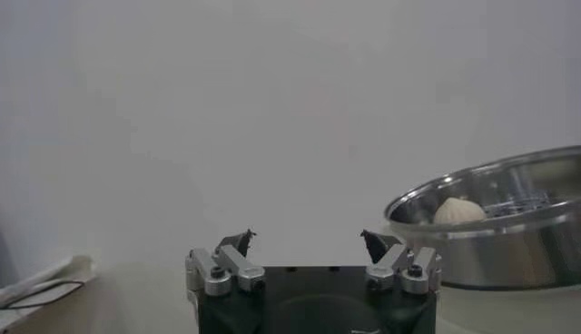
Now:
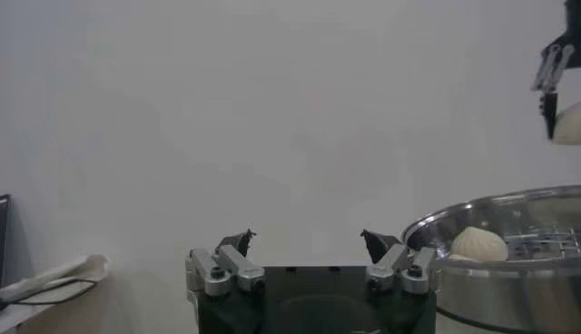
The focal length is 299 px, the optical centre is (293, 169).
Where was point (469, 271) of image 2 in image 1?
[449, 235]
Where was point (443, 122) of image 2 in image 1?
[421, 101]
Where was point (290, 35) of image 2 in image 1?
[266, 23]
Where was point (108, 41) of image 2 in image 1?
[80, 36]
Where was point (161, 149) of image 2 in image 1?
[142, 144]
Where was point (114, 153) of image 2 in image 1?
[94, 151]
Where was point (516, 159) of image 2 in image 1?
[493, 134]
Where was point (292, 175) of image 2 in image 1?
[277, 163]
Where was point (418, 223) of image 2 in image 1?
[401, 199]
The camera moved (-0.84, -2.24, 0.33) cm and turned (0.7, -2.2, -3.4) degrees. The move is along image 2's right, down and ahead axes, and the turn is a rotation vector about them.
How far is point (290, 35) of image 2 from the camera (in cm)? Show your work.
Match in image 1: (266, 23)
Lens distortion: small
Without the rotation = (266, 23) rotated by (-0.7, 2.2, 3.4) degrees = (286, 27)
Parallax in y = 27 − 35 = -8 px, too small to triangulate
Estimated depth ≈ 69.1 cm
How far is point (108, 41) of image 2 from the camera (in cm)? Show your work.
Match in image 1: (80, 36)
Lens distortion: small
Without the rotation = (80, 36) rotated by (-0.7, 2.2, 3.4) degrees = (106, 32)
Parallax in y = 32 − 41 = -9 px, too small to triangulate
Estimated depth ≈ 70.0 cm
